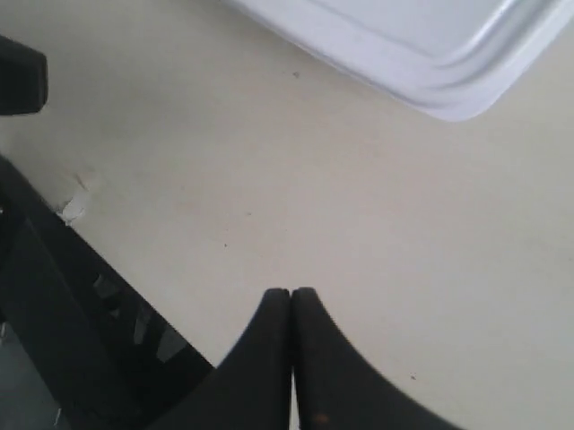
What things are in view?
A pale surface, part of a white object with a rounded corner, black gripper parts, a small whitish mark or scrap near the surface's edge, and a dark area at the lower left.
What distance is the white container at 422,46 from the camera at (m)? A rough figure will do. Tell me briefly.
The distance from the camera to the white container at 422,46 is 0.16 m.
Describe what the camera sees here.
A pale, lightly speckled surface fills most of the view, with part of a smooth white object with rounded edges at the top right. Dark gripper parts show at the bottom center and upper left. A dark, cluttered area lies past the surface's edge at the lower left.
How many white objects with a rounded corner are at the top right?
There is one.
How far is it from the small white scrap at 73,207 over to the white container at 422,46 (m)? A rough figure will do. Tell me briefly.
Straight-line distance, the small white scrap at 73,207 to the white container at 422,46: 0.33 m.
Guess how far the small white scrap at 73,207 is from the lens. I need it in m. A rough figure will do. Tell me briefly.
The z-distance from the camera to the small white scrap at 73,207 is 0.39 m.
